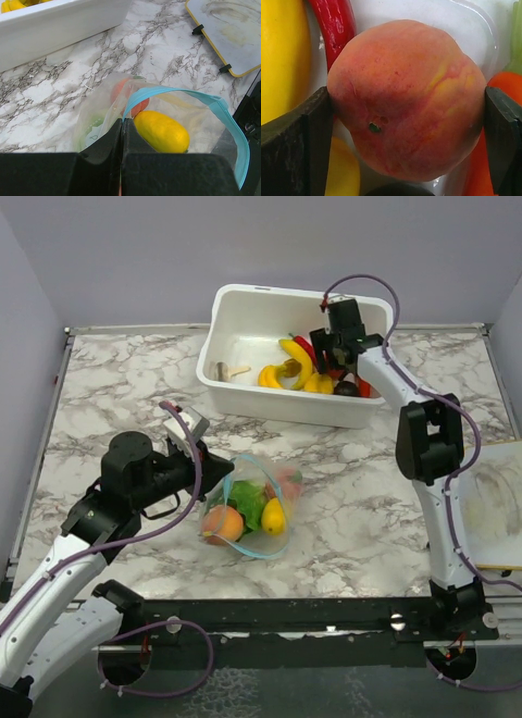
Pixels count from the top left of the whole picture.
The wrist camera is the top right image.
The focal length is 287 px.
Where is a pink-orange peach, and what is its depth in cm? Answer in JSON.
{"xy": [407, 89], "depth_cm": 11.1}
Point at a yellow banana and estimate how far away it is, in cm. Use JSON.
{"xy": [262, 16], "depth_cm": 13.8}
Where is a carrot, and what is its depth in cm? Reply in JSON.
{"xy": [519, 89], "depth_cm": 16.9}
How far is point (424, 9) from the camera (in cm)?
18.7
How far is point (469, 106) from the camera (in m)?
0.121
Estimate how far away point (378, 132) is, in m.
0.119
